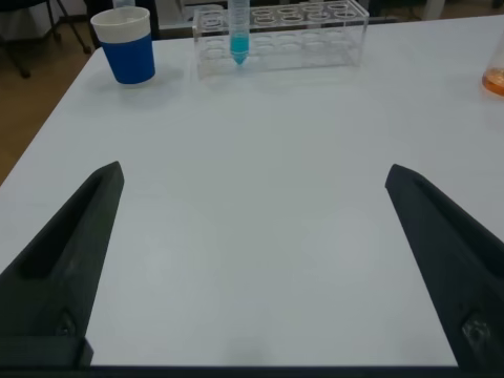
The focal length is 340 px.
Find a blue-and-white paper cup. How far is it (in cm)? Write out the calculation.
Pixel: (132, 61)
Edge pixels: (102, 47), (151, 43)
Span in pixels = sqrt((151 - 102)**2 + (47 - 43)**2) = 49 px
True span ~ 6.4 cm
Depth = focal length * true span / span in pixels = 340 * 6.4 / 49 = 44.4 cm
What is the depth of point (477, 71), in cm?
46.3
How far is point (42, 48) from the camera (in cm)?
269.0
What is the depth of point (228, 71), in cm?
50.6
